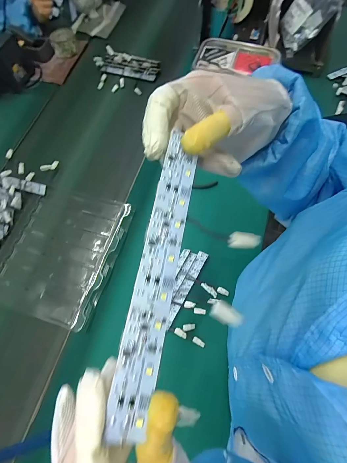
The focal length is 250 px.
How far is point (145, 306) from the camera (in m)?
0.155
